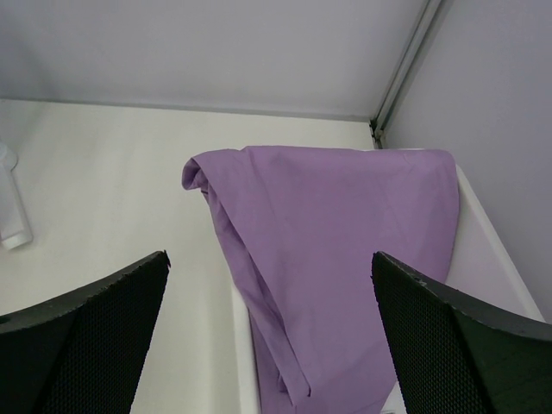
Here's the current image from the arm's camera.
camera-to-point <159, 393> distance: 38.9 cm.
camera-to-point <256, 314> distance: 28.1 cm.
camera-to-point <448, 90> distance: 50.3 cm.
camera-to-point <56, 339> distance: 7.3 cm.
